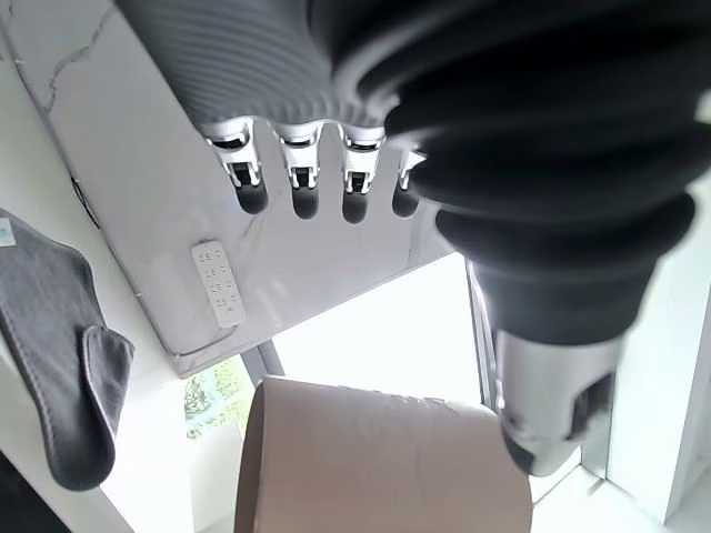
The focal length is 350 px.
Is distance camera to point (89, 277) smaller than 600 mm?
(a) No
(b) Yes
b
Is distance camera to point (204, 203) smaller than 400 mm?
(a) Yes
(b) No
b
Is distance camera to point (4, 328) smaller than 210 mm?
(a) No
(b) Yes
a
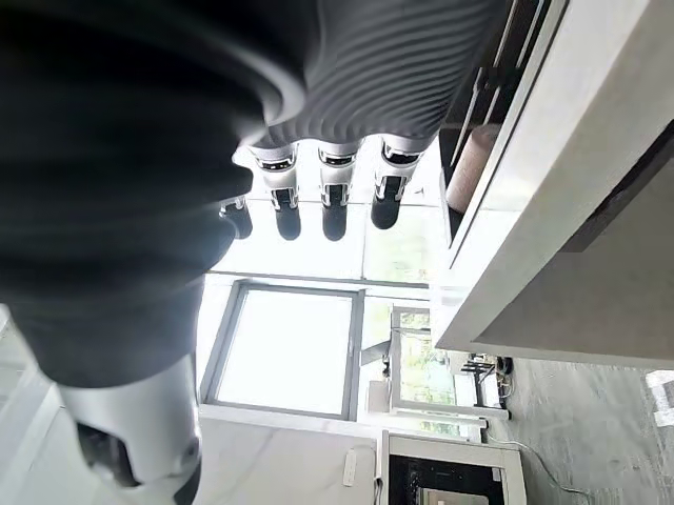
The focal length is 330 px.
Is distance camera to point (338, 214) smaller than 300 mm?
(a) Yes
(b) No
a
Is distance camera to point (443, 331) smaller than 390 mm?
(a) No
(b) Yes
a
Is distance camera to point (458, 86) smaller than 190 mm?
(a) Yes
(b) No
a
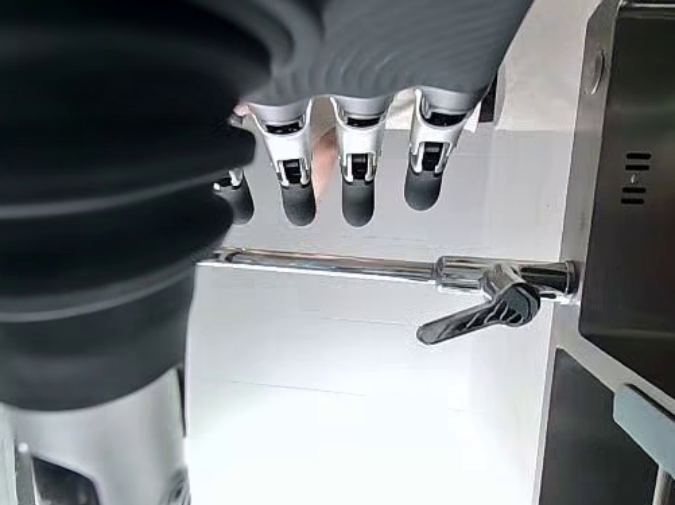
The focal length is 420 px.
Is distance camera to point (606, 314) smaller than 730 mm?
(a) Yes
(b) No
a
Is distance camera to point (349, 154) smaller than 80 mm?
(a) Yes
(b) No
b
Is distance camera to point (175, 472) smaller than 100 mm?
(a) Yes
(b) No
a
